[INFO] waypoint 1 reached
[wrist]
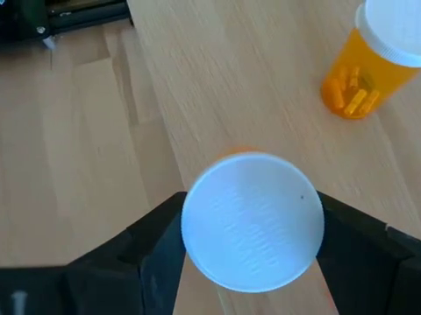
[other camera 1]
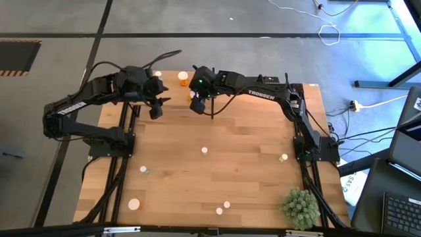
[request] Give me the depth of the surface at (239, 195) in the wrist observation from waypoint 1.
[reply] The camera is 8.9 cm from the surface at (239, 195) in the wrist observation from waypoint 1.
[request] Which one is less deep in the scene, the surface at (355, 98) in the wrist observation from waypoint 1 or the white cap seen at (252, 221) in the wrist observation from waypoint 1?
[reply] The closer one is the white cap seen at (252, 221) in the wrist observation from waypoint 1.
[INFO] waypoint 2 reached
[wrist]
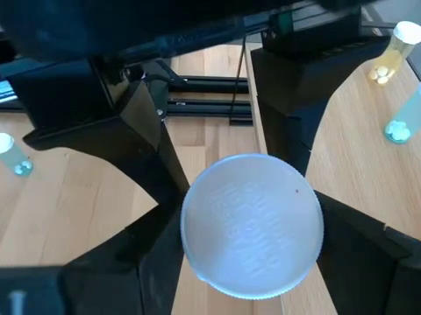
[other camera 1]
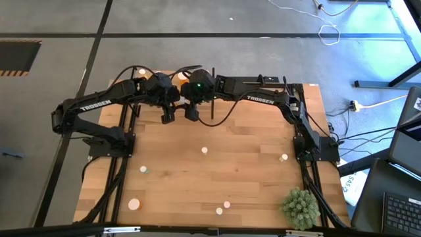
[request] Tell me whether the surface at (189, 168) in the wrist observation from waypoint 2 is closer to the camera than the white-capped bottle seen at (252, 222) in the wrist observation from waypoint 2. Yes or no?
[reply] no
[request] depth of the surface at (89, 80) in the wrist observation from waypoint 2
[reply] I'd say 8.1 cm.
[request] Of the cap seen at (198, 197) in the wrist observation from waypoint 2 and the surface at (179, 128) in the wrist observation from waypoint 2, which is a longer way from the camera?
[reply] The surface at (179, 128) in the wrist observation from waypoint 2 is the farther one.
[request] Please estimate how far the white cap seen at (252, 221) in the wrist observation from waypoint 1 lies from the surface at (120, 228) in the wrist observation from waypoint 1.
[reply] ~23.6 cm
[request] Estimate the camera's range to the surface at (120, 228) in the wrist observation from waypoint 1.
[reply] The camera is 29.4 cm from the surface at (120, 228) in the wrist observation from waypoint 1.
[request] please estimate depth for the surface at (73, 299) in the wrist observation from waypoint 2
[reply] 3.7 cm, roughly.
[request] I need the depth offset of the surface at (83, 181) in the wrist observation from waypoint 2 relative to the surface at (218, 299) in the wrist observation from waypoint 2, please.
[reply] 7.9 cm farther.
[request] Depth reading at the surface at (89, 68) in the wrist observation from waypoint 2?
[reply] It's roughly 7.9 cm from the lens.
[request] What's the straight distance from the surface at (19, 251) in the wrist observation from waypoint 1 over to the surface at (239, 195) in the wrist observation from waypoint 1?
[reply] It comes to 29.2 cm.
